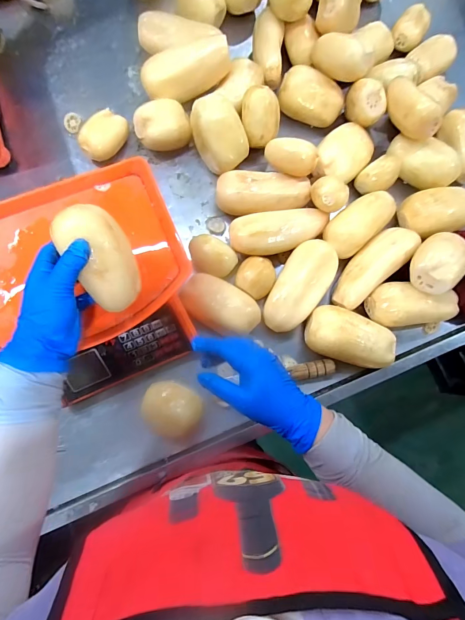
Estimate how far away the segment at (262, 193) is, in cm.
57.2
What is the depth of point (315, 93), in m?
0.585
